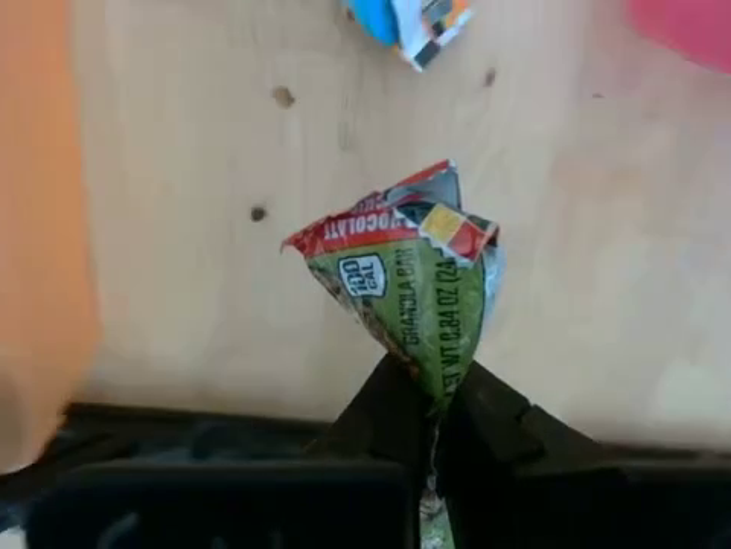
Is the green-and-red wrapped granola bar at (410, 282) more than 7 inches from where the picture was taken?
[A] No
[B] Yes
A
Let me know whether the spot at pixel (485, 131) is farther from the camera than 20 inches.
[A] No
[B] Yes
A
Which is the more distant of the spot at pixel (555, 328) and the spot at pixel (474, 256)?
[A] the spot at pixel (474, 256)
[B] the spot at pixel (555, 328)
B
